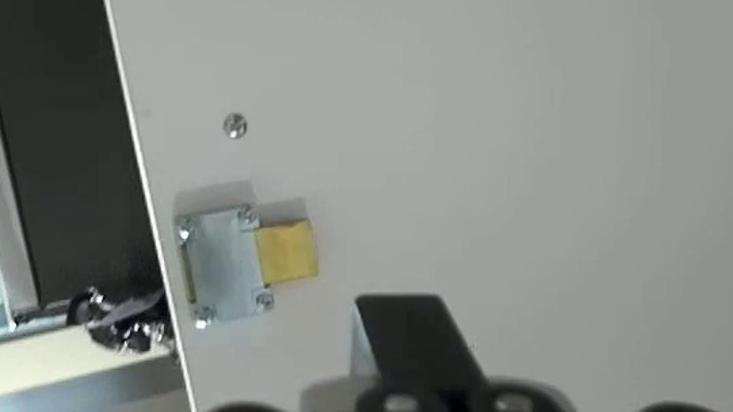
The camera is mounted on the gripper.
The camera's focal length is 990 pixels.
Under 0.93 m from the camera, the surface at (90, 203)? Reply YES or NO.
NO
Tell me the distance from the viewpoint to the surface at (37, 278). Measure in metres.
around 1.99 m
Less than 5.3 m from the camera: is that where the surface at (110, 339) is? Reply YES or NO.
YES
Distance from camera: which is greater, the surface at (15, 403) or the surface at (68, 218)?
the surface at (15, 403)
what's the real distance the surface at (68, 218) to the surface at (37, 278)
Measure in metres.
around 0.14 m
